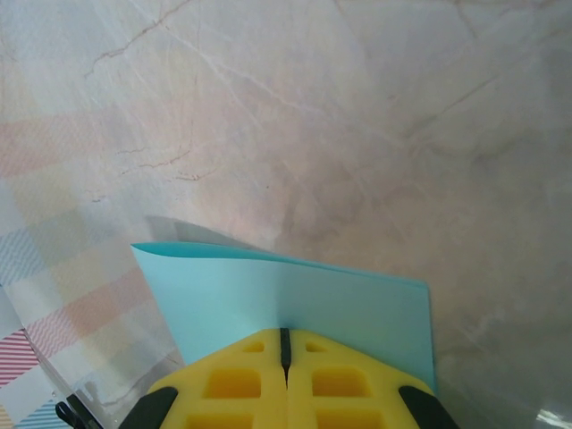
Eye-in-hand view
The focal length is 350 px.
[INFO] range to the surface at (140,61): 9 cm
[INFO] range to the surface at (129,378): 24 cm
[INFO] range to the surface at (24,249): 30 cm
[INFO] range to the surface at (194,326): 13 cm
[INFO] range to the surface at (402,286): 6 cm
